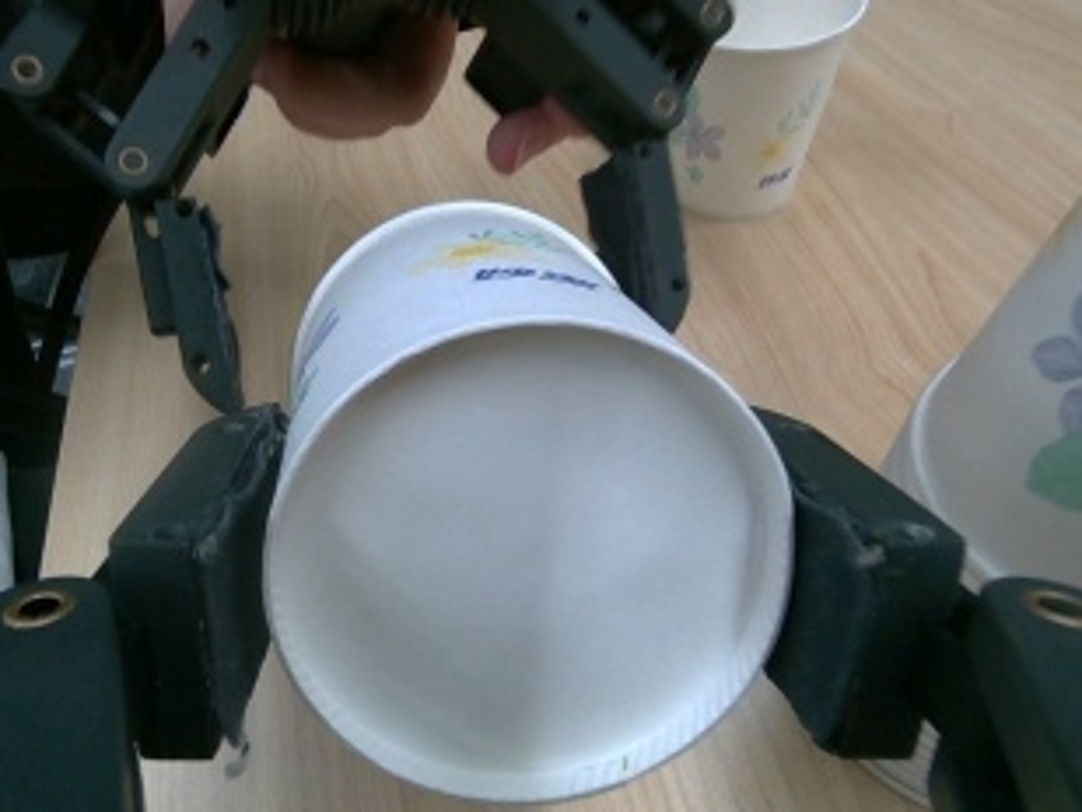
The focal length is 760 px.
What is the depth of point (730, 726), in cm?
20.2
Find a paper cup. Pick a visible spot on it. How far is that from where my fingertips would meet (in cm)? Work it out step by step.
Where the fingertips would meet: at (496, 464), depth: about 11.2 cm
Paper cup: at (519, 509), depth: about 7.3 cm
Ahead = object depth - fingertip depth = 7.3 - 11.2 = -3.9 cm
Right of the fingertips: about -0.1 cm
Down from the fingertips: about 0.2 cm
Straight-line distance = sqrt(ahead^2 + right^2 + down^2) = sqrt((-3.9)^2 + (-0.1)^2 + 0.2^2) = 3.9 cm
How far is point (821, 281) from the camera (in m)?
0.294
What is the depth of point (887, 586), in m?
0.067
